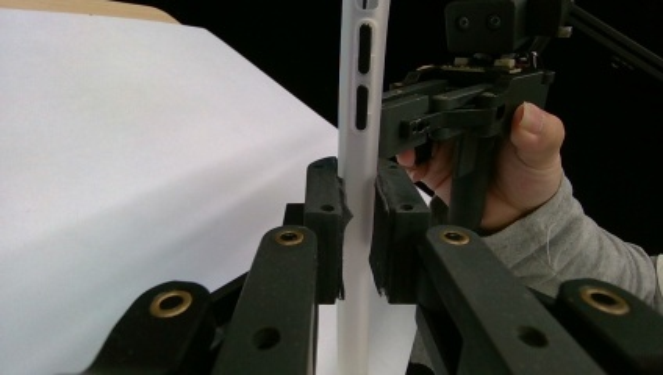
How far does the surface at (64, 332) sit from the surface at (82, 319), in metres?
roughly 0.009m
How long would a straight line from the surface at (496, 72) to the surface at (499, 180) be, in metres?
roughly 0.075m
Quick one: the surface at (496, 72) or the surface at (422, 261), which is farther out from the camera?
the surface at (496, 72)
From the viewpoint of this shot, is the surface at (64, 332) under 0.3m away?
yes
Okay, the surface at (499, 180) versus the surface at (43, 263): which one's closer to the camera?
the surface at (43, 263)
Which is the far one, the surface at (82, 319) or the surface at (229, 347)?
the surface at (82, 319)
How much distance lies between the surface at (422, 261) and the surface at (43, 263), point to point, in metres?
roughly 0.216m
